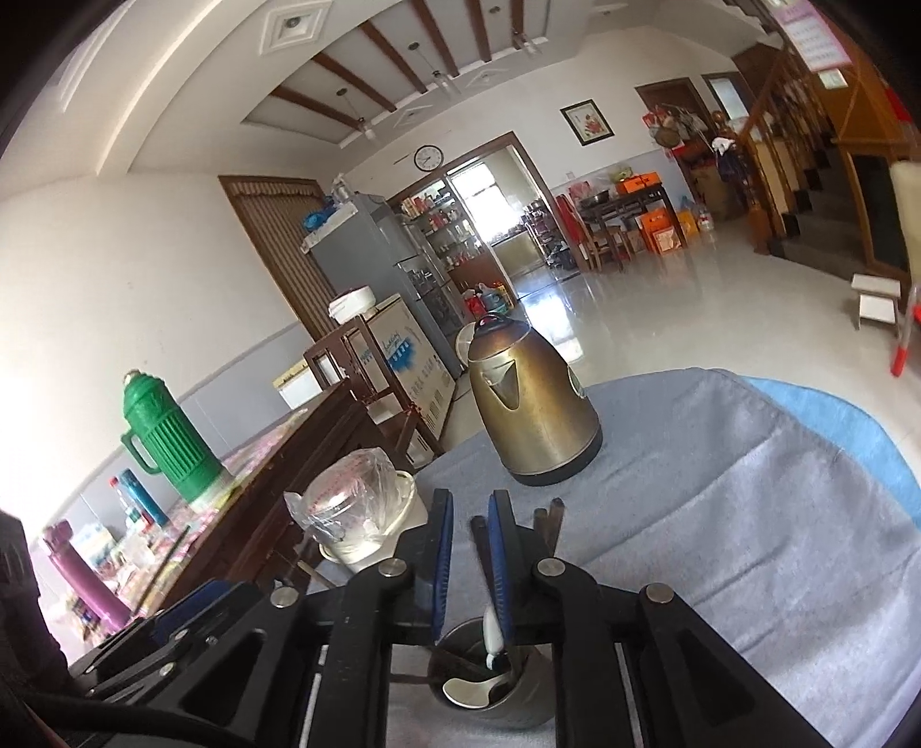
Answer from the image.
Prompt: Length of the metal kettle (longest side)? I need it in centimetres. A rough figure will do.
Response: 25 cm

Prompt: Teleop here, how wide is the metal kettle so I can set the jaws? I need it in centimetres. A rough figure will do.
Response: 14 cm

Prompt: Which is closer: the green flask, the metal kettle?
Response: the metal kettle

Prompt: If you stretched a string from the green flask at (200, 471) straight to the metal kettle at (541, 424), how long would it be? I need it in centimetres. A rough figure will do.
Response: 66 cm

